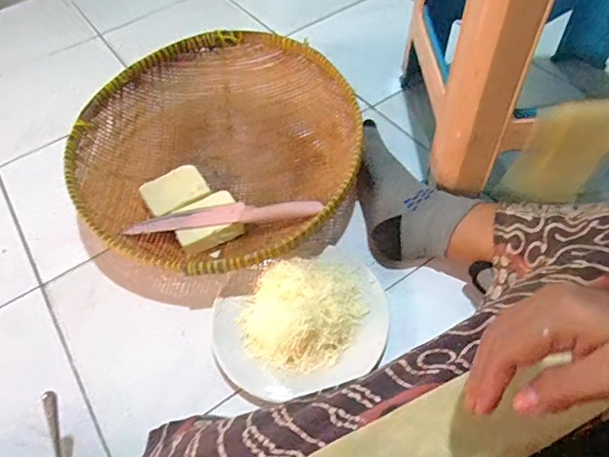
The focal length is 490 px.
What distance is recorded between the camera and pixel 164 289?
0.681 meters

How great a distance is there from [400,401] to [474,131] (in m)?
0.366

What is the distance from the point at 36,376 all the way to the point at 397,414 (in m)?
0.486

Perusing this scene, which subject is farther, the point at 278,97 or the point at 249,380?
the point at 278,97

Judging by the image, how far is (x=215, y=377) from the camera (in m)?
0.592

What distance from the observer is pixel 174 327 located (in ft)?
2.108

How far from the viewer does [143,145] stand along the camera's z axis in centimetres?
82.6

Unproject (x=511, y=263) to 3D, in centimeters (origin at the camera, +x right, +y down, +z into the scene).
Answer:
(23.4, 3.9, 55.0)

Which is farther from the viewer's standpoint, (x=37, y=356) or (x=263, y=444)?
(x=37, y=356)

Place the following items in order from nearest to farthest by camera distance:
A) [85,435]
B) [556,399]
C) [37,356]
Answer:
[556,399]
[85,435]
[37,356]

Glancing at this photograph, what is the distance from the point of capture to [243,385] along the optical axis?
56.4cm

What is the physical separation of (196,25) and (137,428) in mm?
925

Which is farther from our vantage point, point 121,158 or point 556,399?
point 121,158

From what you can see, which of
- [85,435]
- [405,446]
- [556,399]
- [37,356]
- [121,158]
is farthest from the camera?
[121,158]

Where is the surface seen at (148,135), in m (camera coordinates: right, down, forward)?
(-0.268, -0.159, 0.835)

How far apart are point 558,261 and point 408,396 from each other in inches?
8.10

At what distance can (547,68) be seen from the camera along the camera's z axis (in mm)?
922

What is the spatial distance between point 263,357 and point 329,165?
312 millimetres

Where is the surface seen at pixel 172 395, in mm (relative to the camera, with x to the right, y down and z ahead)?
(-161, 203, 591)

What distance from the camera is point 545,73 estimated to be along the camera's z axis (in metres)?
0.937

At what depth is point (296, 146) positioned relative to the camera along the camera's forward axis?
2.630ft

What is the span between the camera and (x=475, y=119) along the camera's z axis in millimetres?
587

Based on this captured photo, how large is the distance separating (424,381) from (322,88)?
555 millimetres
